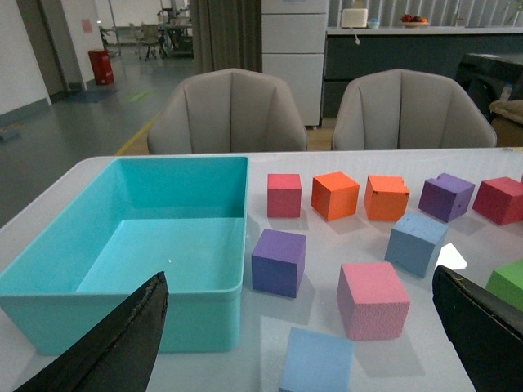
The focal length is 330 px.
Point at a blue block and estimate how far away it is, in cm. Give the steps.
Location: (319, 363)
Opposite edges: (286, 359), (350, 372)
Apparent size = sqrt((350 - 286)**2 + (372 - 359)**2) = 65 px
Real size ~ 5.4 cm
Depth = focal length * real size / apparent size = 330 * 5.4 / 65 = 27.4 cm
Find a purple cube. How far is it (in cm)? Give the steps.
Location: (447, 193)
Opposite edges: (422, 189), (467, 205)
Apparent size = sqrt((467 - 422)**2 + (205 - 189)**2) = 48 px
Real size ~ 8.2 cm
Depth = focal length * real size / apparent size = 330 * 8.2 / 48 = 56.4 cm
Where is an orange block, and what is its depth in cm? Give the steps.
Location: (335, 191)
Opposite edges: (335, 172), (335, 219)
Apparent size = 219 - 172 = 47 px
Real size ~ 8.4 cm
Depth = focal length * real size / apparent size = 330 * 8.4 / 47 = 59.0 cm
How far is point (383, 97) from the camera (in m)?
1.017
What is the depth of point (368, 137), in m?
1.024
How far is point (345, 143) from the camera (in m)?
0.957
